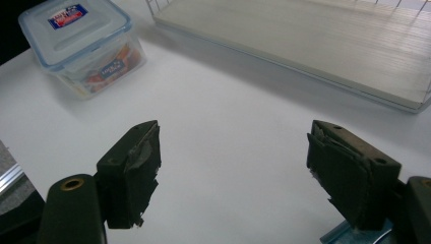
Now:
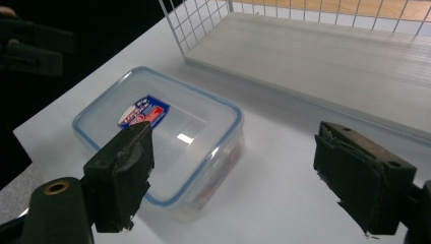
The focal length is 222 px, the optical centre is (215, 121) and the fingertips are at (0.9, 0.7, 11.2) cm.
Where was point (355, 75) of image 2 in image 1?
[332, 41]
